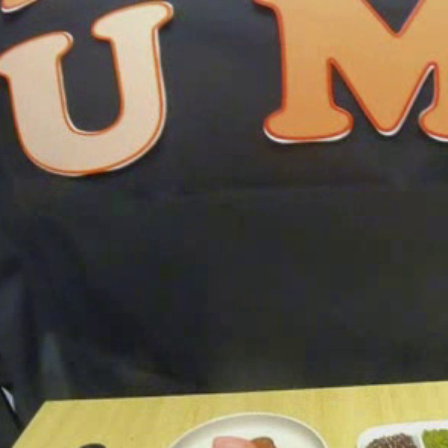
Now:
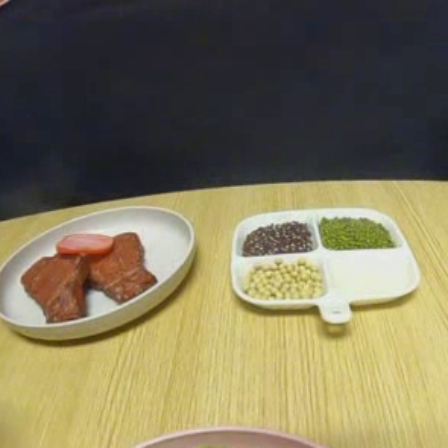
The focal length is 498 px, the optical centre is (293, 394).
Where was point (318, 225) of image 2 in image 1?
[421, 438]
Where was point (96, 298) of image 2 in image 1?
out of view
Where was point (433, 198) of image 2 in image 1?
out of view
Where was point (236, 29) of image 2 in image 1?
[338, 232]
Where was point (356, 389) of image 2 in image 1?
out of view
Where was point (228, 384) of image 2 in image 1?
out of view
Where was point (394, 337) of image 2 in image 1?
out of view
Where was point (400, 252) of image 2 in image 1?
out of view
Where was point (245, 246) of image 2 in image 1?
out of view
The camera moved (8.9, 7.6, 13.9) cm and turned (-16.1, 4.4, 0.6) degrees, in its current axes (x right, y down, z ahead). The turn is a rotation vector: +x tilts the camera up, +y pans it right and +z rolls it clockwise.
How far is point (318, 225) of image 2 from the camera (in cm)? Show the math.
Match in image 1: (421, 438)
Lens distortion: too large to triangulate
Depth by eye ≈ 48.3 cm
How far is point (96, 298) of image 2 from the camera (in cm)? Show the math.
Match in image 1: out of view, so can't triangulate
Depth by eye ≈ 42.4 cm
